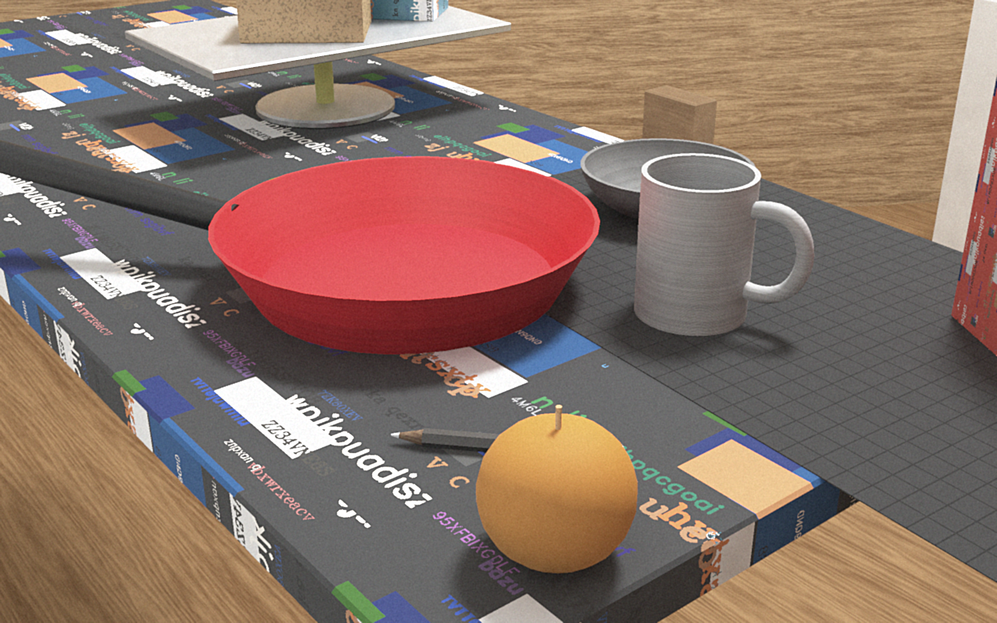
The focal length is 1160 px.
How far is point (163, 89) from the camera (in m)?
1.16
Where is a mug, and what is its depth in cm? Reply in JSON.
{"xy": [706, 244], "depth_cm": 64.8}
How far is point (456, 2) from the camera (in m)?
2.92
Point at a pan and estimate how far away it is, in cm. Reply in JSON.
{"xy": [371, 244], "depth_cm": 78.7}
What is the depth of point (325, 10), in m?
0.99
